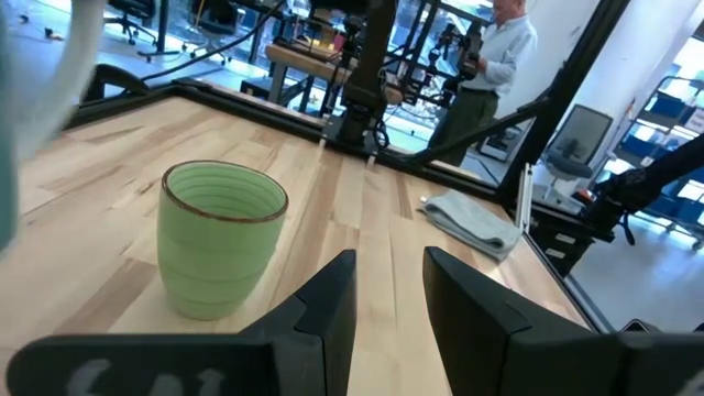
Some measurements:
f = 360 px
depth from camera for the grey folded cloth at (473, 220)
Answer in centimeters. Approximately 60.1 centimeters.
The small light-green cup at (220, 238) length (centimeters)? That's around 12.1 centimeters.
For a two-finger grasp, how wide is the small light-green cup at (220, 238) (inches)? Something like 3.1 inches.
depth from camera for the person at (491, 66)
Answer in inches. The camera is 78.9 inches from the person at (491, 66).
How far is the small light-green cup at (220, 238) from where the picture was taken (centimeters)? Around 23.0 centimeters.
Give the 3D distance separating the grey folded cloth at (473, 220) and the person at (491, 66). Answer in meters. Straight line: 1.708 meters.
